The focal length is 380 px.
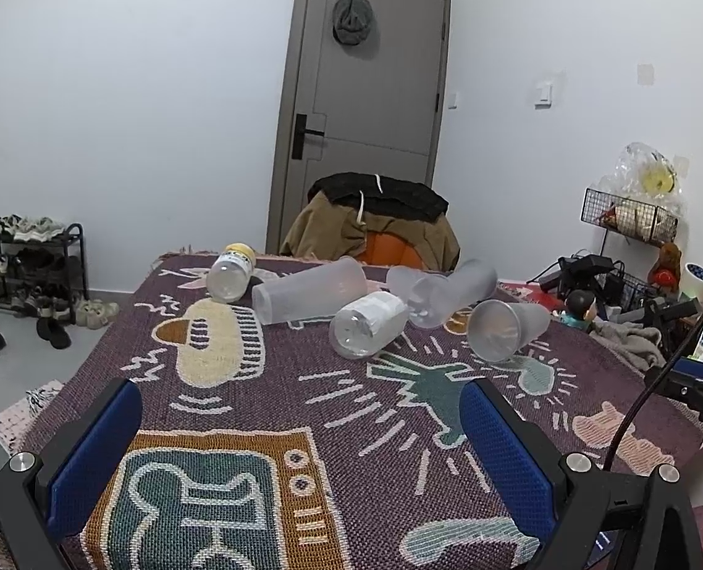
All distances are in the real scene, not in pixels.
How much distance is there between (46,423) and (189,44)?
6.246 ft

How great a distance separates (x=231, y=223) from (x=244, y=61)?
864 millimetres

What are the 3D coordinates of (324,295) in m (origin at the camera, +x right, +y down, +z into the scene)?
(-0.038, 0.014, 0.534)

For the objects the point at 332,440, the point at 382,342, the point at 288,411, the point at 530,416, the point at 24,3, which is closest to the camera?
the point at 332,440

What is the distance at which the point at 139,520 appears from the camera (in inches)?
7.78

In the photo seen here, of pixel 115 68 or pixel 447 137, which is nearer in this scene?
pixel 115 68

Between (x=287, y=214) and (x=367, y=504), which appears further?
(x=287, y=214)

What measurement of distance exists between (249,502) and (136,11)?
2.141 metres

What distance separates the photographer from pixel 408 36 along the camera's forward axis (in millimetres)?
1777

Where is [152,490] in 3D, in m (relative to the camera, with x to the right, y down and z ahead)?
(-0.143, 0.158, 0.226)

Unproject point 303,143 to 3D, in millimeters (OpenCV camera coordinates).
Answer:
(-238, -731, 1857)

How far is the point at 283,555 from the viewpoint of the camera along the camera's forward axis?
0.681ft

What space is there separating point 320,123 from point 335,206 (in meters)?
0.771

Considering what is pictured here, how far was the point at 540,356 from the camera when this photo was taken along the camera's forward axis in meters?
0.551

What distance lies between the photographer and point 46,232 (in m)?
1.438

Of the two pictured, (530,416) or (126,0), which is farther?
(126,0)

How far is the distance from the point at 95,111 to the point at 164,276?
1565mm

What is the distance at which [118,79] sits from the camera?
144.6 cm

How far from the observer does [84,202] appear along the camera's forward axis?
5.341ft

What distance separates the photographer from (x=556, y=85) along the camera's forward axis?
113.4 cm

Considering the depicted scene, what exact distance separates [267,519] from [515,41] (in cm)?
181.4

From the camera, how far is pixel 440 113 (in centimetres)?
198.8

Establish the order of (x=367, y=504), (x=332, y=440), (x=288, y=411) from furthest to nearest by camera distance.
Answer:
(x=288, y=411) → (x=332, y=440) → (x=367, y=504)
